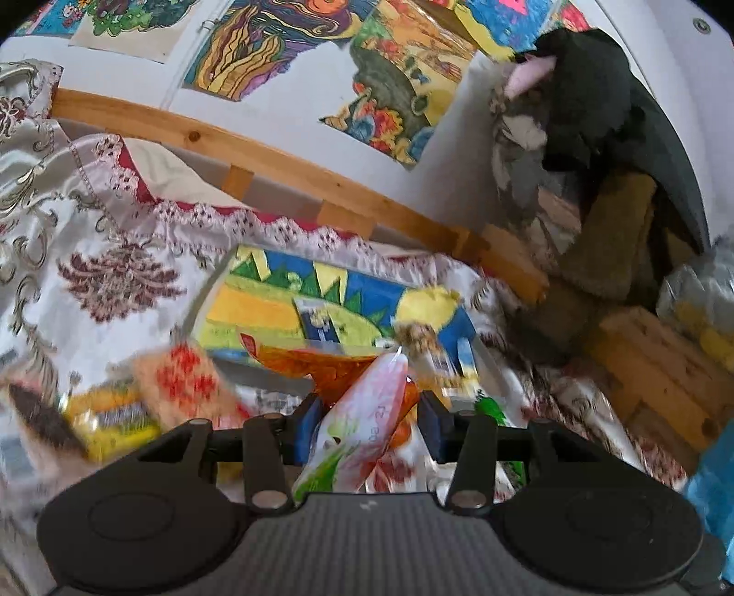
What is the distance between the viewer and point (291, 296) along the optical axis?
1.466ft

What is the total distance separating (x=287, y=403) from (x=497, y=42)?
89.8 cm

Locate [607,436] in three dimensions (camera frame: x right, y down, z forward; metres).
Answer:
(0.280, 0.139, 0.313)

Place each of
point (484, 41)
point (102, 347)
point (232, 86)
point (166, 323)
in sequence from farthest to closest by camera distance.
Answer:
point (484, 41) → point (232, 86) → point (166, 323) → point (102, 347)

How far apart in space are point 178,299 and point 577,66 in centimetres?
66.6

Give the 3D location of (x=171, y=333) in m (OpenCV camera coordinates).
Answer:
(-0.196, 0.014, 0.294)

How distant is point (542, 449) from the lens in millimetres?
75

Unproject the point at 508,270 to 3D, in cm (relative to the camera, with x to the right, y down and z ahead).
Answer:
(29.3, -10.1, 67.4)

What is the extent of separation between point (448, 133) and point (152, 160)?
61.2 cm

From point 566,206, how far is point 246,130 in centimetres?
59.5

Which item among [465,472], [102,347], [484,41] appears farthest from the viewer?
[484,41]

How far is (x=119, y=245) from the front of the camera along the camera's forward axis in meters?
0.370

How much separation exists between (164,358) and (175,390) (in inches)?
1.07

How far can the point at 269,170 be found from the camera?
540 mm

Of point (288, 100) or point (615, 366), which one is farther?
point (288, 100)

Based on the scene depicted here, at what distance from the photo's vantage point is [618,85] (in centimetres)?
33.6

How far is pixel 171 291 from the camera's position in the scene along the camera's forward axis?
34.1cm

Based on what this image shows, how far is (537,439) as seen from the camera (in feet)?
0.264

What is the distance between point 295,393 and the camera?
0.975ft

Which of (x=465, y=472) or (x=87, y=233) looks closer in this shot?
(x=465, y=472)

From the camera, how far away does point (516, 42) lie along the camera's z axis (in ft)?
1.953

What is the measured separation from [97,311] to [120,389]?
0.114 m
